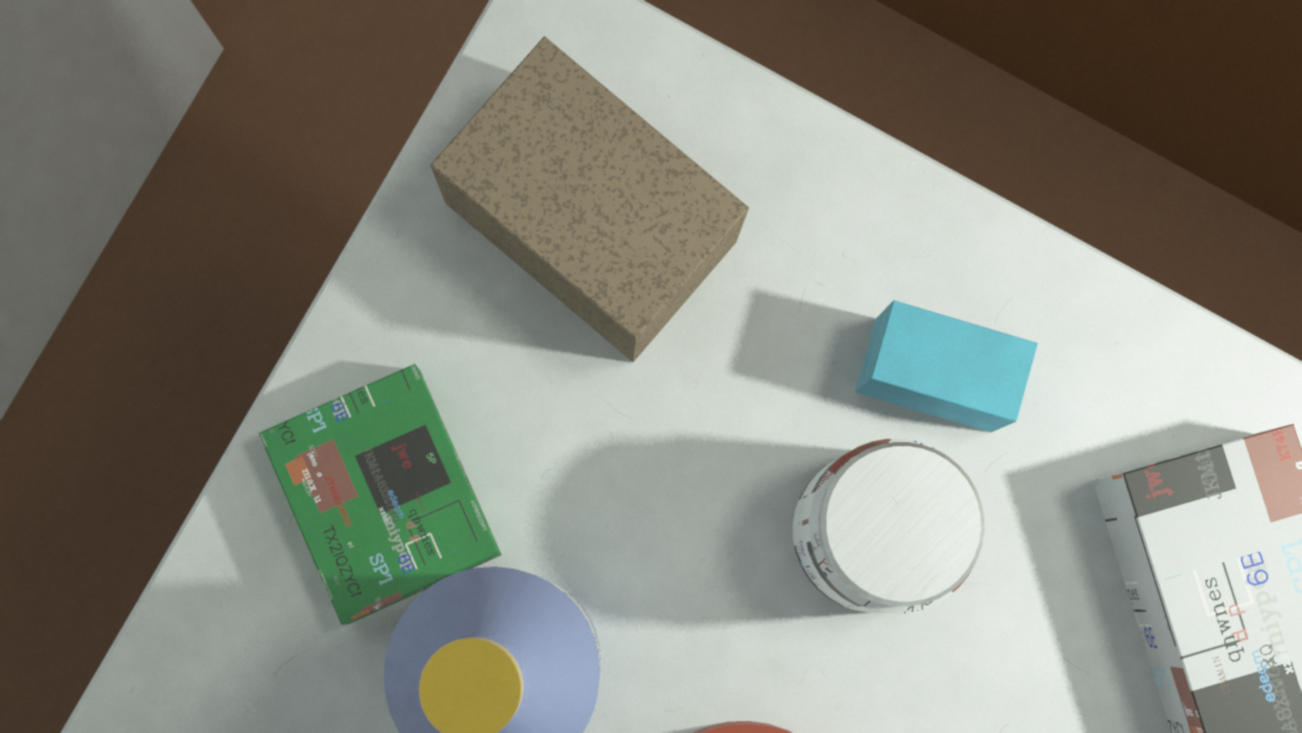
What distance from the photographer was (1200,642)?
844 millimetres

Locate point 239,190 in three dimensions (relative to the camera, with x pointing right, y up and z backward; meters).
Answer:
(-0.362, 0.155, -1.763)

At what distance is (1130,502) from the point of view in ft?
2.796

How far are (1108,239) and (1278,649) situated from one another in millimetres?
970

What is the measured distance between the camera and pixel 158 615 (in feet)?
2.913

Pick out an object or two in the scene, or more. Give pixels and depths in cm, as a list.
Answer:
- box (379, 494): 87.0 cm

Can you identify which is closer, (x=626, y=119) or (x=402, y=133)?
(x=626, y=119)

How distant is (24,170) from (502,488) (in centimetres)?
74.3

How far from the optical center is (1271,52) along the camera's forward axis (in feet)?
4.803

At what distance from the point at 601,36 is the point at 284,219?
2.920ft

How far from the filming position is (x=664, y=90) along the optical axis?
0.921 meters

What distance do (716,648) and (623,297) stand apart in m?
0.173

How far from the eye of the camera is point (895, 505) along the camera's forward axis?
803 mm

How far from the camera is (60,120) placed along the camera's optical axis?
150.7cm

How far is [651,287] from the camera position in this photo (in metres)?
0.825

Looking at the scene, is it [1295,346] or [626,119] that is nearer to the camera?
[626,119]

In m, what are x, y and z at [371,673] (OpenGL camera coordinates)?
(-0.124, -0.136, -0.887)

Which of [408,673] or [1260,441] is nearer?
[408,673]
